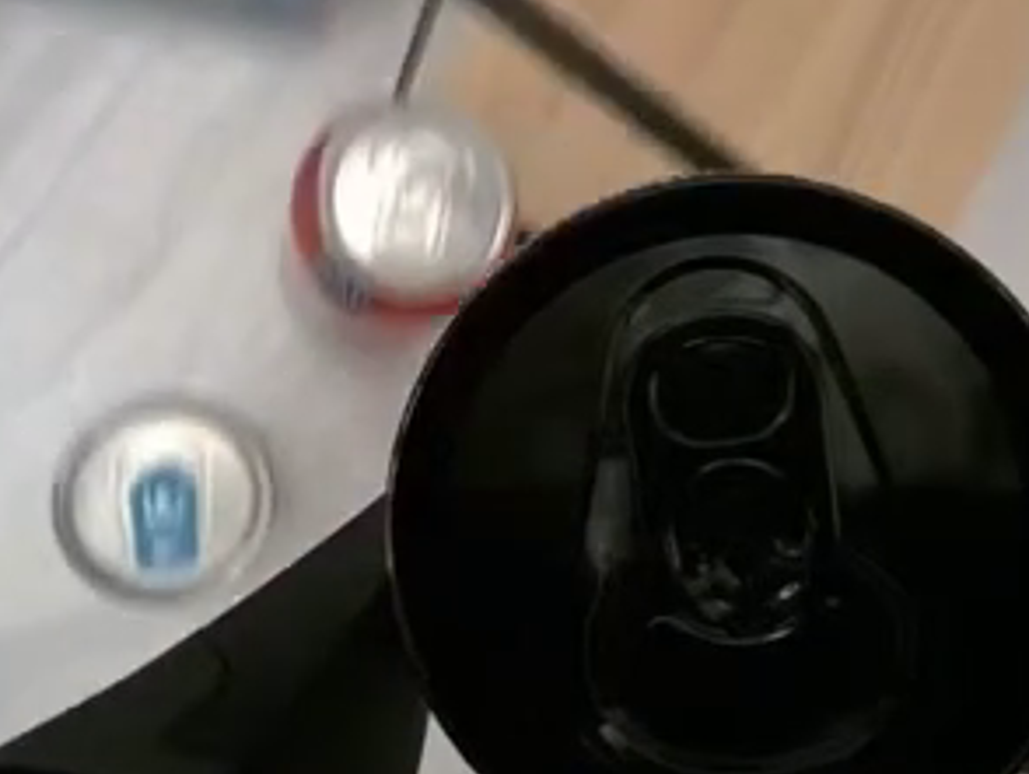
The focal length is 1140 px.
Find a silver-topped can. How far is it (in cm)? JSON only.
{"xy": [404, 194], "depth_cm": 31.7}
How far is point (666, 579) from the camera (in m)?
0.090
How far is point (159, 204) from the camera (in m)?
0.418
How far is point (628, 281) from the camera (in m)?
0.095
